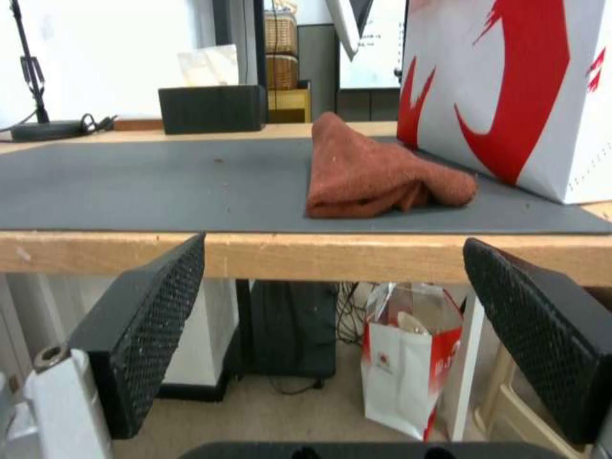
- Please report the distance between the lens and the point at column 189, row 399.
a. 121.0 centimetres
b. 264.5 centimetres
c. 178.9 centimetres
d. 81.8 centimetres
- a
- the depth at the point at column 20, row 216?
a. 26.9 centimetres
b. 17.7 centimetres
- a
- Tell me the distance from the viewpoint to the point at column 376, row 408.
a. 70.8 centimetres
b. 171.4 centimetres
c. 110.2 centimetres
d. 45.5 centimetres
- c
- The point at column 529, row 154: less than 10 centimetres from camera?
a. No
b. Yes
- a
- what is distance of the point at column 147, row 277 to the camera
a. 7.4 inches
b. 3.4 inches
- b
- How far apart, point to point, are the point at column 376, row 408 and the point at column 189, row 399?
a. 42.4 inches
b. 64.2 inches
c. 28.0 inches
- c
